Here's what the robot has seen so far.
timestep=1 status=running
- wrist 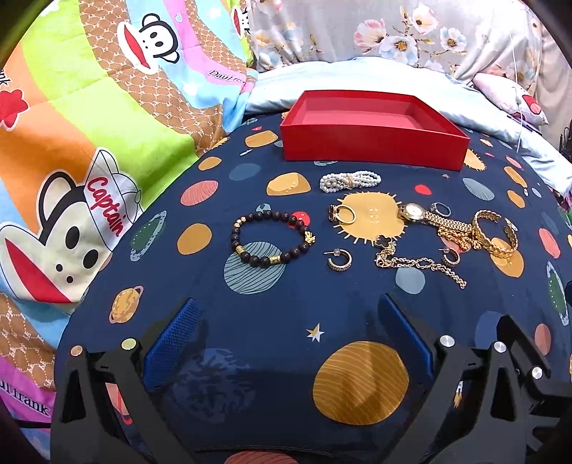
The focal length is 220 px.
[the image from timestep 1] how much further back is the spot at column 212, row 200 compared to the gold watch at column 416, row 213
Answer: 6.0 cm
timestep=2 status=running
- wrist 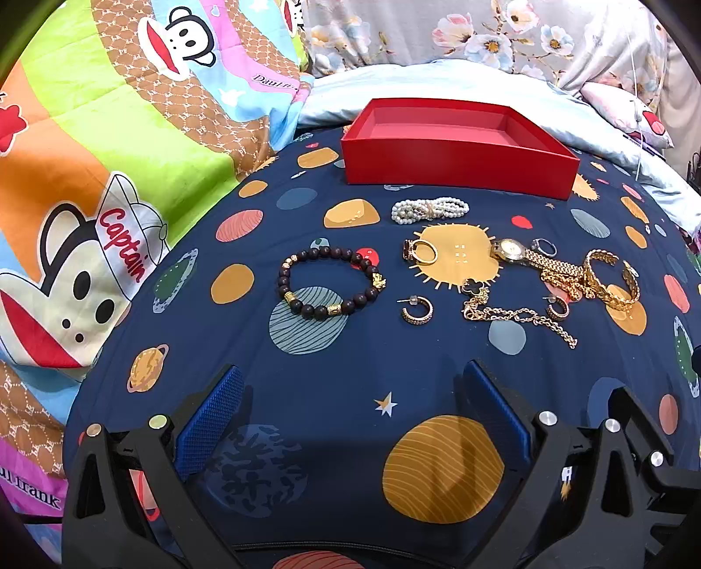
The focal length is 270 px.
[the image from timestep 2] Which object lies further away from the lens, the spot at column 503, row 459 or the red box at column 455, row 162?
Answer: the red box at column 455, row 162
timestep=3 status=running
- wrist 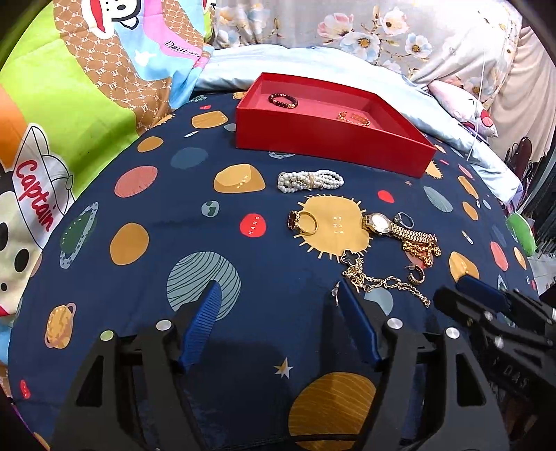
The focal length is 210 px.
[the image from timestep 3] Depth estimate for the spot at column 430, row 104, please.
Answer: 68.0 cm
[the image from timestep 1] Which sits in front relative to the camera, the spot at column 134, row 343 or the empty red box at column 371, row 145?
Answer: the spot at column 134, row 343
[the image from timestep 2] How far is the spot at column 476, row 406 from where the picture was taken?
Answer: 9.6 cm
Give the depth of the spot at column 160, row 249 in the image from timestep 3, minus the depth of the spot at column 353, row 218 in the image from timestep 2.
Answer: -8.4 cm
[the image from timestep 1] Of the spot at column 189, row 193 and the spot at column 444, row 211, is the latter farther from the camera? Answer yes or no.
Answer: no
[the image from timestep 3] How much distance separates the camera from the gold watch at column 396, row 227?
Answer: 16.9 cm
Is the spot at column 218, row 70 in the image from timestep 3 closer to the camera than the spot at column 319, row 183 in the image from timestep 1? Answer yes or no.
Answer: no
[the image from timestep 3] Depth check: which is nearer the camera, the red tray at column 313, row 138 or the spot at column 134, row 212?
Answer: the spot at column 134, row 212
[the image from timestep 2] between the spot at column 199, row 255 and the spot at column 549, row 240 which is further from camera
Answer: the spot at column 199, row 255
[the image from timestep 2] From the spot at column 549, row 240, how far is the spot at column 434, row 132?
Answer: 26.8 cm
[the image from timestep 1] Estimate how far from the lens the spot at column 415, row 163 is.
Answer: 22.6 cm
